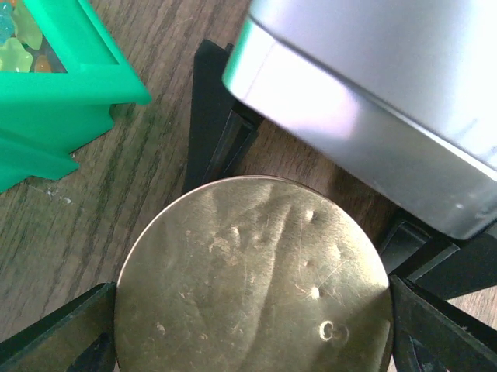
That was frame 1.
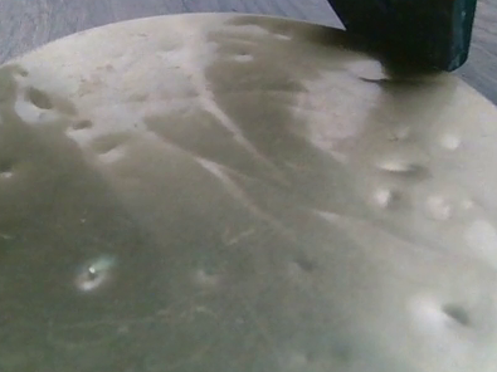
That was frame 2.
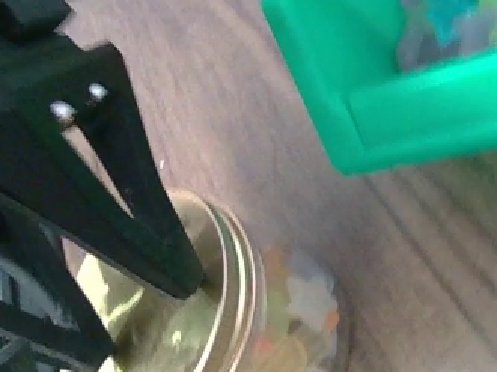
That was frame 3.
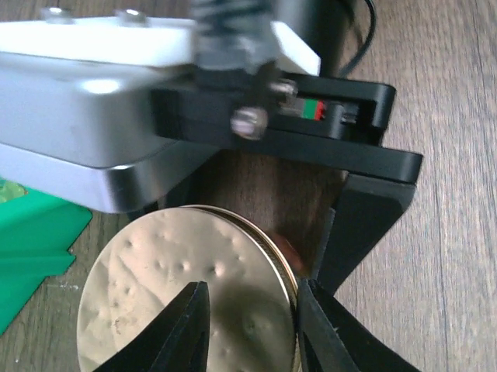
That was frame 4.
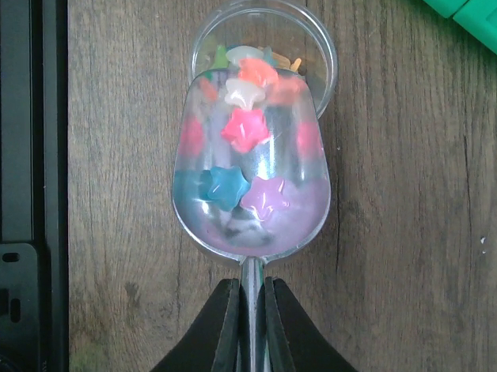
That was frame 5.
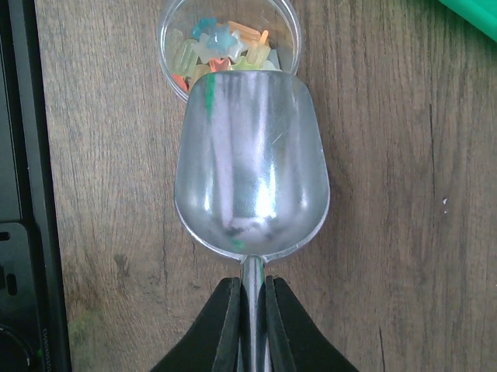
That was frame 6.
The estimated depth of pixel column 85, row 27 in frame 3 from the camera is forty-eight centimetres.
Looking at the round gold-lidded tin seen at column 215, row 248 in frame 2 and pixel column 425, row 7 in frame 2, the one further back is pixel column 425, row 7 in frame 2.
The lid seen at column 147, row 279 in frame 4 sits eleven centimetres from the camera.
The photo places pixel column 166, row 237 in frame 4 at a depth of eleven centimetres.
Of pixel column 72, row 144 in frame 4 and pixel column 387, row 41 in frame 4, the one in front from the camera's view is pixel column 72, row 144 in frame 4.
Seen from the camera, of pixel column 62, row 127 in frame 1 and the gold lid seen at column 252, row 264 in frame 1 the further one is pixel column 62, row 127 in frame 1.
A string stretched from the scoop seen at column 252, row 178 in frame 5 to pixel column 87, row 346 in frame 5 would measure nineteen centimetres.
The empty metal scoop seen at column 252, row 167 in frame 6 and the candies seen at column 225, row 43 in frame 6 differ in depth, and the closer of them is the empty metal scoop.
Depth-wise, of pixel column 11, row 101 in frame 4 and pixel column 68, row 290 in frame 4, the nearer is pixel column 11, row 101 in frame 4.
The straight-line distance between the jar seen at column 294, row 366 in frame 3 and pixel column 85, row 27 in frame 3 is thirty-six centimetres.
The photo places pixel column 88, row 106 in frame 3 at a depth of seventeen centimetres.
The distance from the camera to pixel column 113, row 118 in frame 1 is sixteen centimetres.
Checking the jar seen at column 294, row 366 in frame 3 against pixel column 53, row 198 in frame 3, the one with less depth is pixel column 53, row 198 in frame 3.
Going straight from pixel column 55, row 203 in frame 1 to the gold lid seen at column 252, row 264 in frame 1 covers twelve centimetres.
